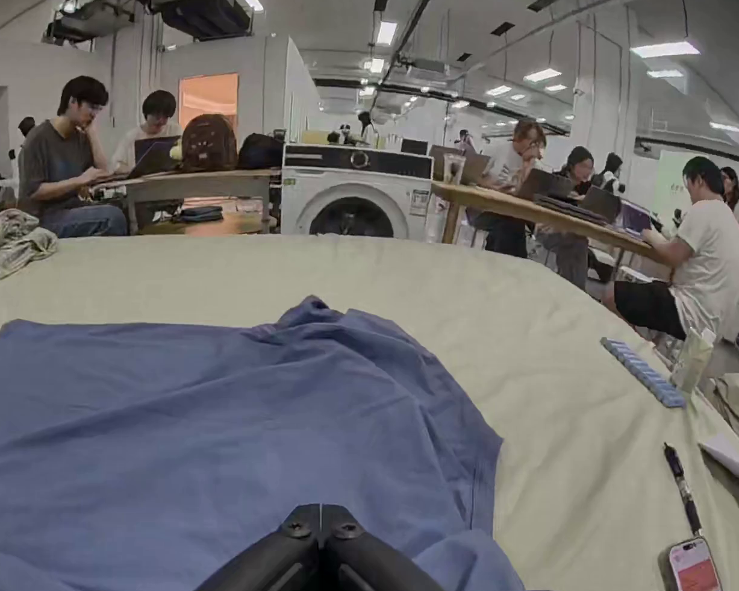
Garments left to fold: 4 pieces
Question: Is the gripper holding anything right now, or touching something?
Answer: The gripper's jaws are closed with nothing visibly held between them, and they are over the blue cloth.

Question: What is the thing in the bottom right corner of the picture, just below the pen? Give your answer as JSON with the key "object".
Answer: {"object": "smartphone"}

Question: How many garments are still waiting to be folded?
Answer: There are 4 pieces left to fold.

Question: Camera-to-shirt seen at <147, 446> range? A rough figure will do. Don't use digits.
Answer: Two hundred seventeen millimetres

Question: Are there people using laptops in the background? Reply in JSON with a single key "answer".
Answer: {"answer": "yes"}

